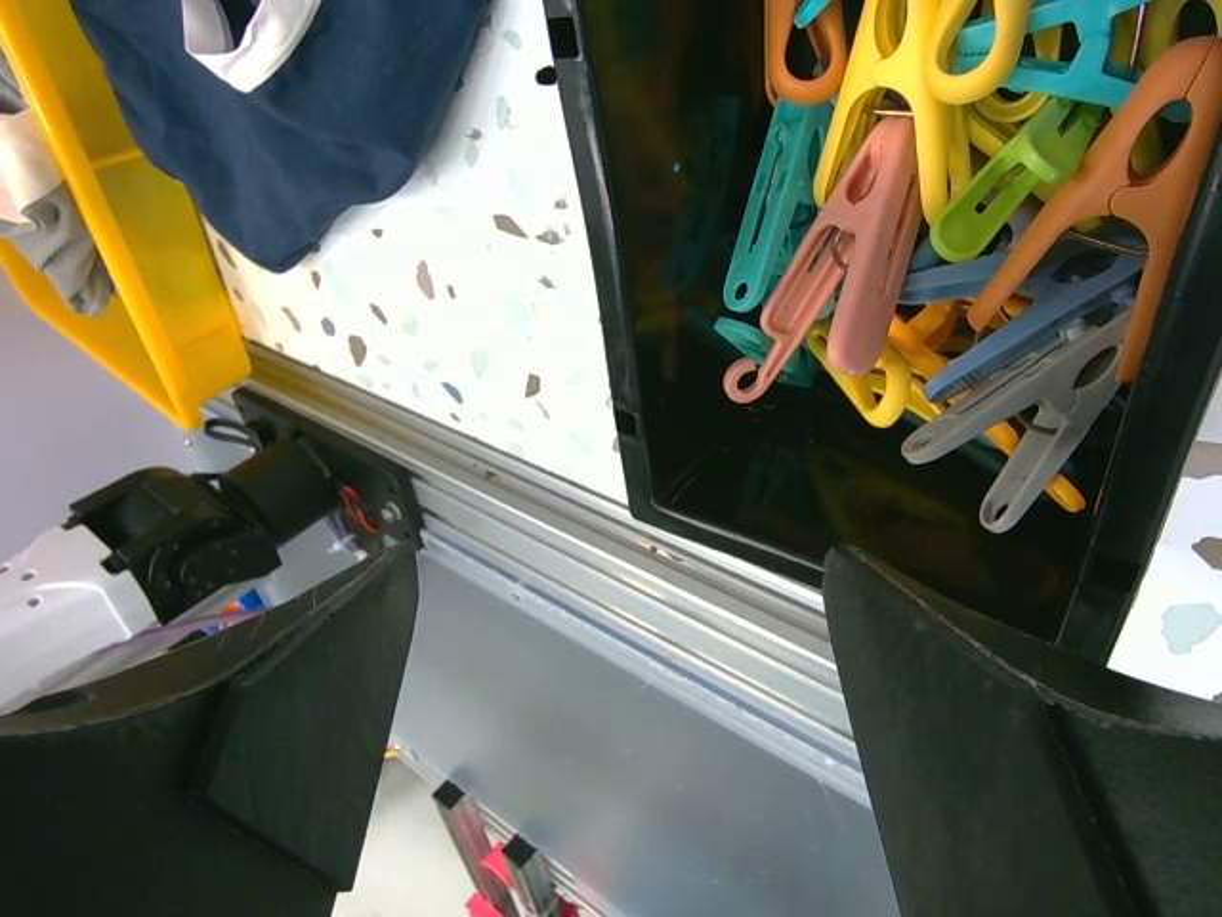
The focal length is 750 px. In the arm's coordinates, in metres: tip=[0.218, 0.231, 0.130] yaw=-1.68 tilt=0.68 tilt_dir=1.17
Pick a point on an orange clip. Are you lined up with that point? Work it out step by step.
Orange clip: at (1104, 190)
Where the gripper would land if it went straight down: (827, 363)
Error right in the image: about 0.050 m
Error up in the image: about 0.063 m
Image right, in the arm's axes = (cos(yaw), sin(yaw)) = (cos(-1.68), sin(-1.68)) = (-0.109, -0.994)
Image up, in the arm's axes = (-sin(yaw), cos(yaw)) = (0.994, -0.109)
Move = error right * image right + error up * image up = 0.050 * (-0.109, -0.994) + 0.063 * (0.994, -0.109) = (0.057, -0.057) m
New position = tip + move = (0.218, 0.231) + (0.057, -0.057) = (0.275, 0.174) m
Distance to move = sqrt(0.057^2 + (-0.057)^2) = 0.081 m
Lined up (within 0.02 m)? 0.081 >= 0.02, so no
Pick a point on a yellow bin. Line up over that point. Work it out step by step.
Yellow bin: at (167, 335)
Where the gripper would land if it went straight down: (827, 363)
Error right in the image: about -0.418 m
Error up in the image: about -0.126 m (as if seen from straight overhead; perspective puts the point's pixel above the landing spot)
Image right, in the arm's axes = (cos(yaw), sin(yaw)) = (cos(-1.68), sin(-1.68)) = (-0.109, -0.994)
Image up, in the arm's axes = (-sin(yaw), cos(yaw)) = (0.994, -0.109)
Move = error right * image right + error up * image up = -0.418 * (-0.109, -0.994) + (-0.126) * (0.994, -0.109) = (-0.080, 0.429) m
New position = tip + move = (0.218, 0.231) + (-0.080, 0.429) = (0.138, 0.660) m
Distance to move = sqrt((-0.080)^2 + 0.429^2) = 0.436 m
Already lined up (within 0.02 m)? 0.436 >= 0.02, so no
